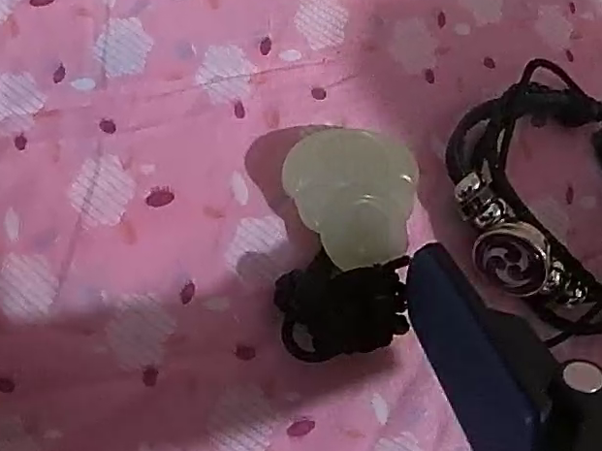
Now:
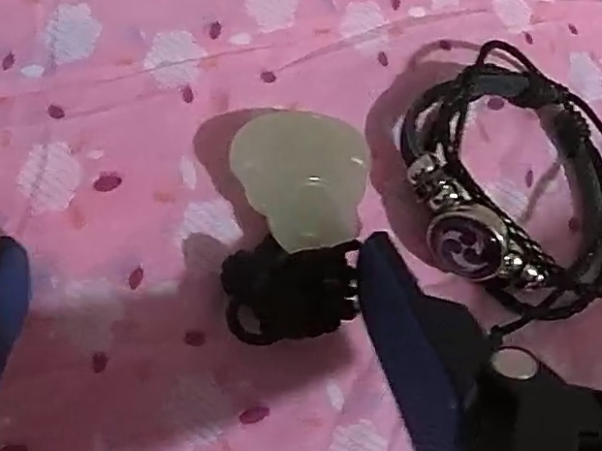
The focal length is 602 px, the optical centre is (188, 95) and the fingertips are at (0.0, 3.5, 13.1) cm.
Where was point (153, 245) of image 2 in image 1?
[205, 261]
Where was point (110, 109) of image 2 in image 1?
[162, 124]
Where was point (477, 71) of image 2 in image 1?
[522, 89]
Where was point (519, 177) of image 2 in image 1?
[560, 194]
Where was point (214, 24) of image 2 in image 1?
[265, 40]
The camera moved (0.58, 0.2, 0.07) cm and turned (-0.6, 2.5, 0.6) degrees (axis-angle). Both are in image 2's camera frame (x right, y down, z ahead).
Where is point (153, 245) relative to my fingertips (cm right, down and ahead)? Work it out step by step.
Same point in image 1: (205, 261)
Lens distortion: small
Without the rotation = (205, 261) rotated by (0.6, -2.5, -0.6) degrees = (180, 254)
Disparity in x = 180 - 153 = 27 px
Pixels from centre = 180 - 188 = -8 px
Depth = (focal length * move right - pixels from centre * move ahead) / disparity = (602 * 0.58 - (-8) * 0.07) / 27 = (349.16 - (-0.56)) / 27 = 349.72 / 27 = 13.0 cm
Right of the camera = (x - centre x) * depth / focal length = (153 - 188) * 13.0 / 602 = -0.8 cm
Down from the camera = (y - centre y) * depth / focal length = (245 - 95) * 13.0 / 602 = 3.2 cm
Offset = (right, down, depth) - fingertips = (-0.8, 3.2, 13.0) - (0.0, 3.5, 13.1) = (-0.8, -0.3, -0.1) cm
Is that point where the fingertips would close? yes
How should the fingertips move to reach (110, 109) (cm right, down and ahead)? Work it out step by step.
Same point in image 1: (162, 124)
Lens distortion: small
Without the rotation = (162, 124) rotated by (0.6, -2.5, -0.6) degrees = (136, 118)
Disparity in x = 136 - 110 = 26 px
Pixels from centre = 136 - 188 = -52 px
Depth = (focal length * move right - pixels from centre * move ahead) / disparity = (602 * 0.58 - (-52) * 0.07) / 26 = (349.16 - (-3.64)) / 26 = 352.8 / 26 = 13.6 cm
Right of the camera = (x - centre x) * depth / focal length = (110 - 188) * 13.6 / 602 = -1.8 cm
Down from the camera = (y - centre y) * depth / focal length = (109 - 95) * 13.6 / 602 = 0.3 cm
Offset = (right, down, depth) - fingertips = (-1.8, 0.3, 13.6) - (0.0, 3.5, 13.1) = (-1.8, -3.2, 0.5) cm
Is that point where the fingertips would close? no
